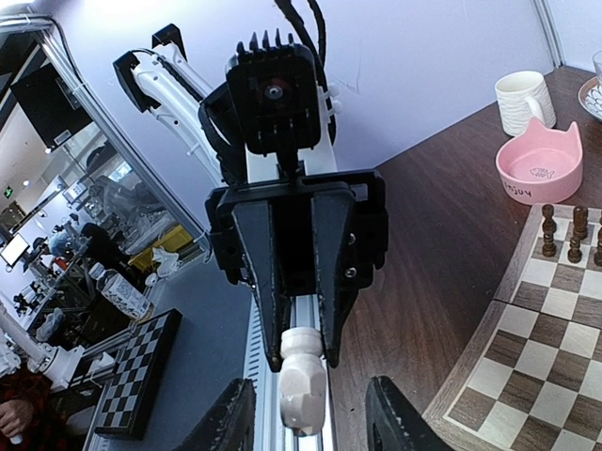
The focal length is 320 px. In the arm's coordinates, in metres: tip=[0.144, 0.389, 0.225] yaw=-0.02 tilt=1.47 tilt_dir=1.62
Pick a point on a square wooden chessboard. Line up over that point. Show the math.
Square wooden chessboard: at (521, 390)
Going straight down, the gripper lands at: (310, 393)
Error right in the picture ≈ 0.083 m
Error up in the picture ≈ 0.044 m
Picture right, in the arm's axes = (cos(yaw), sin(yaw)) = (cos(-0.02), sin(-0.02)) = (1.000, -0.020)
Picture up, in the arm's axes = (-sin(yaw), cos(yaw)) = (0.020, 1.000)
Move = error right * picture right + error up * picture up = 0.083 * (1.000, -0.020) + 0.044 * (0.020, 1.000) = (0.084, 0.042) m
Target = tip + move = (0.144, 0.389) + (0.084, 0.042) = (0.228, 0.431) m
Distance to move = sqrt(0.084^2 + 0.042^2) = 0.094 m
Lined up already (within 0.02 m)? 0.094 >= 0.02, so no
